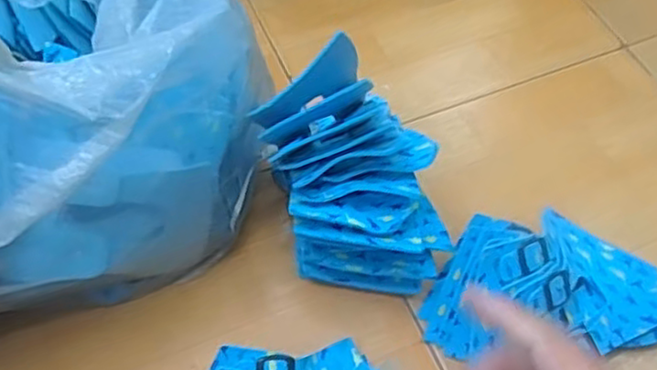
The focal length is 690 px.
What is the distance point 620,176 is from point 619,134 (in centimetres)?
5.3

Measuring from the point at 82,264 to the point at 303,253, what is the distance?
19.3cm

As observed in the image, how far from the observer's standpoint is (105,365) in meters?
0.64

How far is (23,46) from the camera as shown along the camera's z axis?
63.9 cm

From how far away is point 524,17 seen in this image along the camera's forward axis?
887 millimetres

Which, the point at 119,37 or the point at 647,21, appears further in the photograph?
the point at 647,21

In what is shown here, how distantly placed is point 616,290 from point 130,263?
435mm

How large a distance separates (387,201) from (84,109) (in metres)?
0.26

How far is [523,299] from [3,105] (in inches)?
16.42

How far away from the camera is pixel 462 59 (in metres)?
0.85

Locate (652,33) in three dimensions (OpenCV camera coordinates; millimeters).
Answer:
(407, -190, 844)

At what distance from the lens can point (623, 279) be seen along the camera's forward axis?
0.63 m

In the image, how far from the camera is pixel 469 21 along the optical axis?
0.88m

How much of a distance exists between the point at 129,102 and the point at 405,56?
454 mm

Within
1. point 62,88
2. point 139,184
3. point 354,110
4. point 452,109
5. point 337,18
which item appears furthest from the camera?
point 337,18

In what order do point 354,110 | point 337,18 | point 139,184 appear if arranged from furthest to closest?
point 337,18, point 354,110, point 139,184

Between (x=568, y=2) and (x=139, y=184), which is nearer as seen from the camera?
(x=139, y=184)

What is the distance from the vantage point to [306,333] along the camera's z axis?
25.76 inches

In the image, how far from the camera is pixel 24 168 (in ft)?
1.48

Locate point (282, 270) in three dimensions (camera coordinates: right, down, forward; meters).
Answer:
(-0.045, 0.085, 0.688)

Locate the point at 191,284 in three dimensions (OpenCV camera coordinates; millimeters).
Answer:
(-132, 96, 674)

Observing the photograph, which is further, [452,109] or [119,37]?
[452,109]

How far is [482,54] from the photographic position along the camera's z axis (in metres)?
0.85
